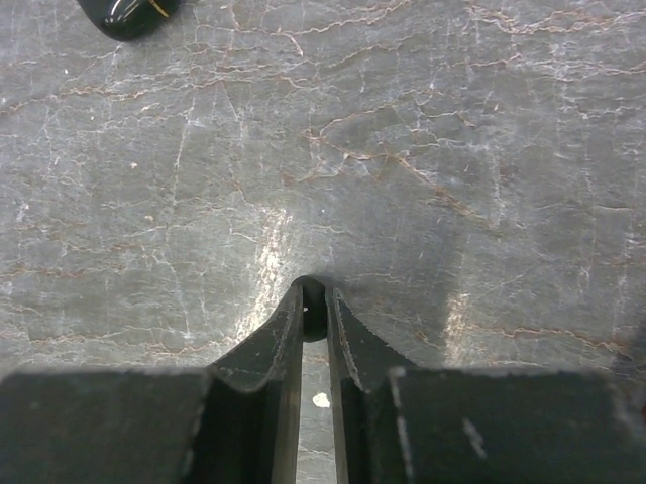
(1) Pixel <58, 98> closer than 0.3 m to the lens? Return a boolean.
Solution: True
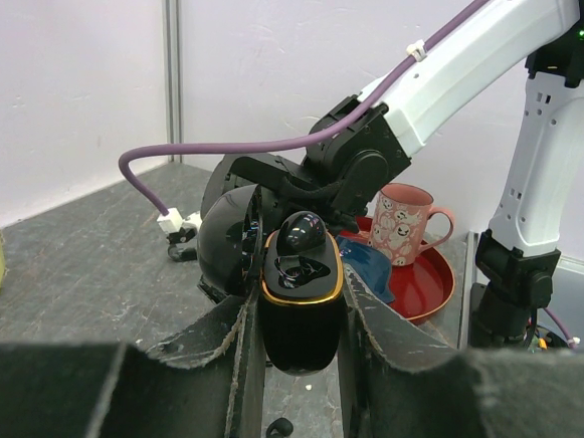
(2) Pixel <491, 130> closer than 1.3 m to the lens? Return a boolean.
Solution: True
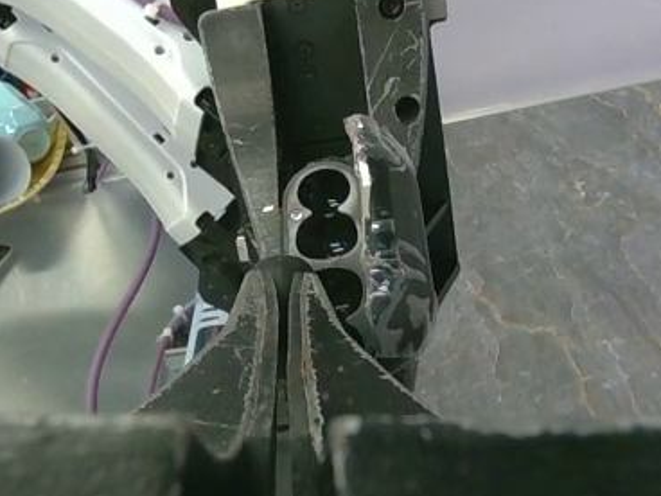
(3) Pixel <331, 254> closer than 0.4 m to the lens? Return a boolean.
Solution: True
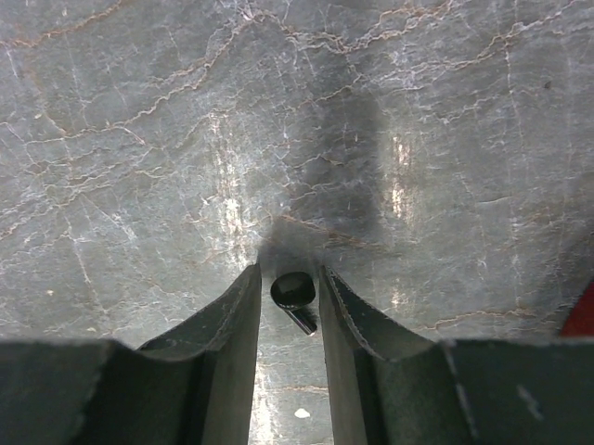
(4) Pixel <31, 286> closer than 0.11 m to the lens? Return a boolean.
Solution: False
